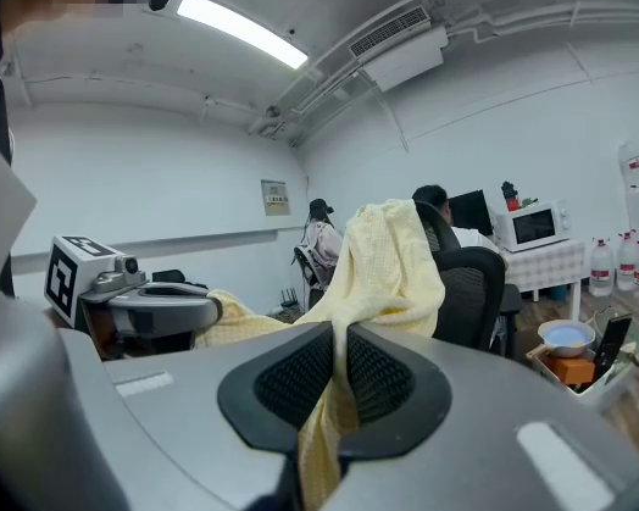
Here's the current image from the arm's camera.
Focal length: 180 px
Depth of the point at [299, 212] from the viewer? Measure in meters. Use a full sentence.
The camera sees the point at [299, 212] at a depth of 3.03 m.
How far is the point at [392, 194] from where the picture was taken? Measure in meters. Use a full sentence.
Relative to the camera, the point at [392, 194] sits at a depth of 2.18 m.
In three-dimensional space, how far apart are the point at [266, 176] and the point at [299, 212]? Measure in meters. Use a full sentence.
The distance separating the point at [266, 176] and the point at [299, 212] is roughly 0.79 m.
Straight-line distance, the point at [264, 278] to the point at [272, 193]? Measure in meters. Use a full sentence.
The point at [264, 278] and the point at [272, 193] sit about 1.27 m from each other.
